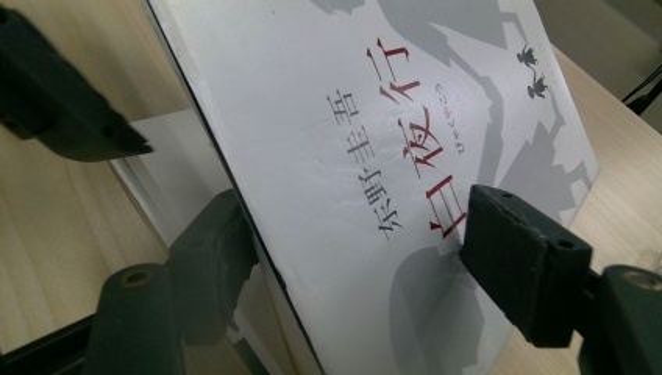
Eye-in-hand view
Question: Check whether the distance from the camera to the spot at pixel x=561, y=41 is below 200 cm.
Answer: Yes

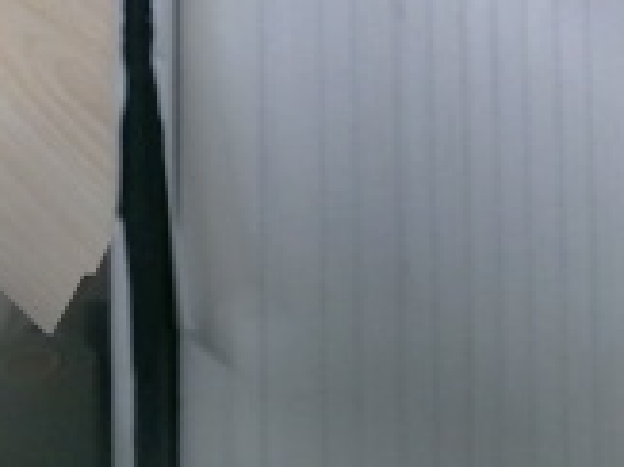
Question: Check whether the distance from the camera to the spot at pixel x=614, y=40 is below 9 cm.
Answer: Yes

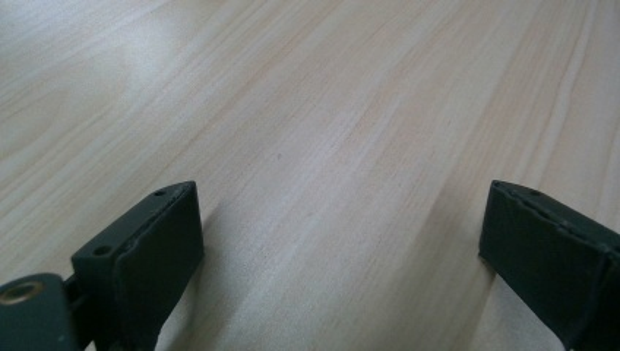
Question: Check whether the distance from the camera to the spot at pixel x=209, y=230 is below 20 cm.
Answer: Yes

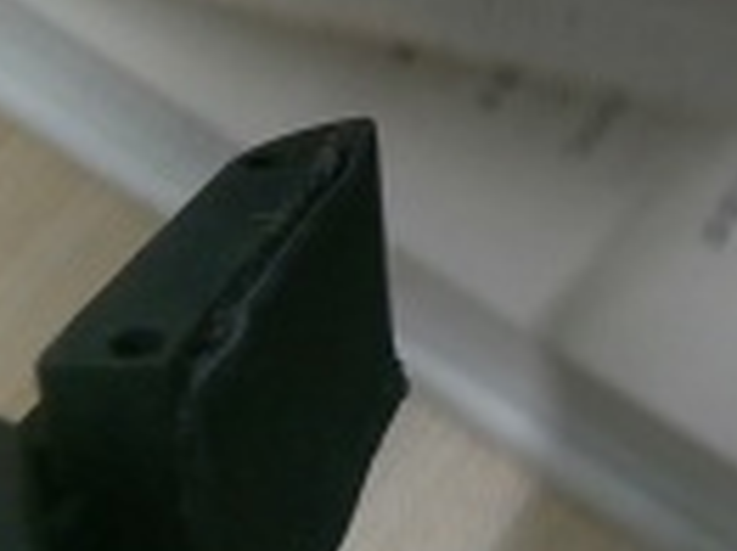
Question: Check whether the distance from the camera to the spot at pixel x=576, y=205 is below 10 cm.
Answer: No

